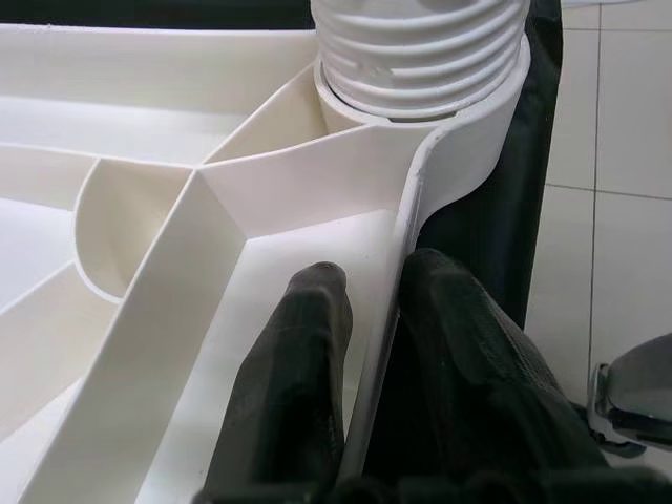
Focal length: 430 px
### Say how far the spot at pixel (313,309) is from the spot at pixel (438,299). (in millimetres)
21

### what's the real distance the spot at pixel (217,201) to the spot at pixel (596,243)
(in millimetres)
867

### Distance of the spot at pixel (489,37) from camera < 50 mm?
no

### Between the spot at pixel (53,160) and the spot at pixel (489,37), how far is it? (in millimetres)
156

